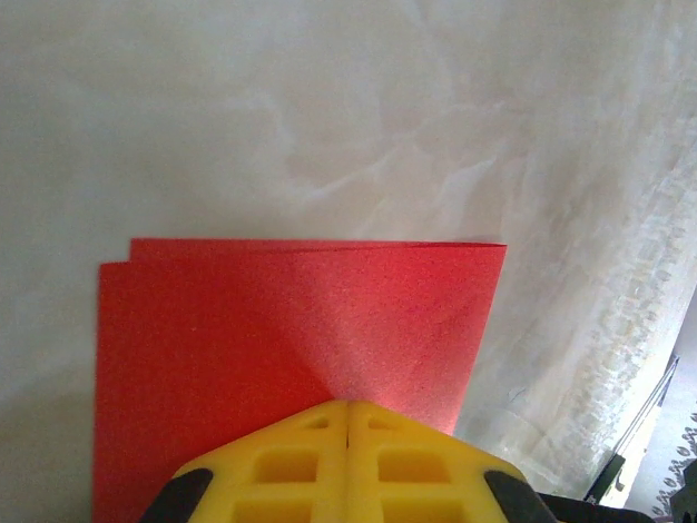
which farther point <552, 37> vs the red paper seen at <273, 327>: Point <552, 37>
